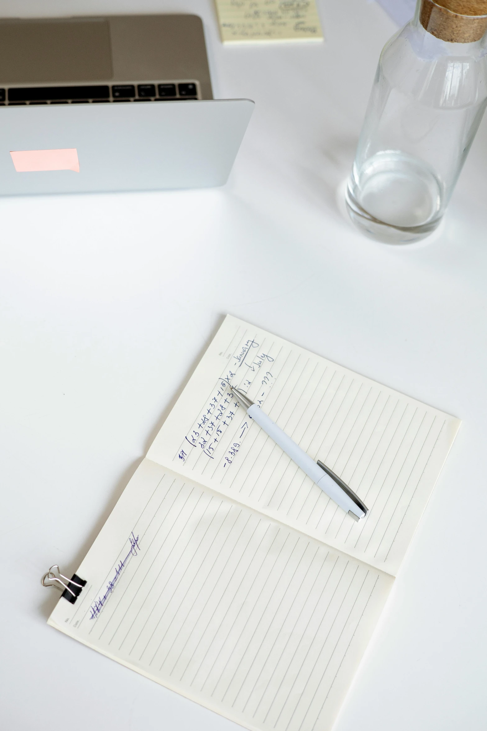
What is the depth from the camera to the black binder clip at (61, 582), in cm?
56.9
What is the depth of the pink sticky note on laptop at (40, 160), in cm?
69.6
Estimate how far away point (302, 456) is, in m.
0.621
